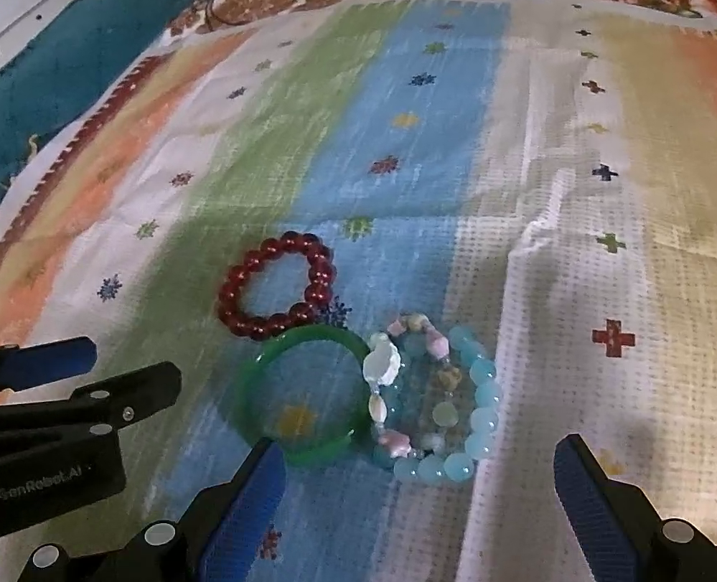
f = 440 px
### Distance, the spot at pixel x=77, y=224 to the spot at pixel x=82, y=372, in centimeters? Answer in JSON.
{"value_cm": 24.8}

### Checking: how far is the spot at pixel x=252, y=283 from my camera right now, in centimeters? Answer in JSON.
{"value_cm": 25.8}

### The spot at pixel x=435, y=101 is how far from the camera, in centimeters? Answer in JSON.
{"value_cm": 31.8}

### Need the closer of the spot at pixel x=77, y=224 and the spot at pixel x=222, y=242 to the camera. Answer in JSON.
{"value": "spot at pixel x=222, y=242"}

